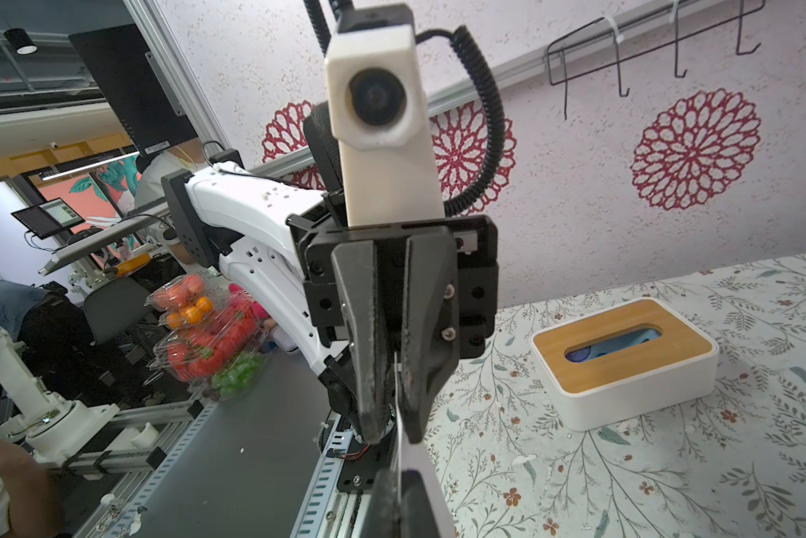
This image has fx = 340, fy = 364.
On which side, left or right, of the fingers is the wooden lid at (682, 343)?
right
After going 20 in forward, am I still short of the wooden lid?
no
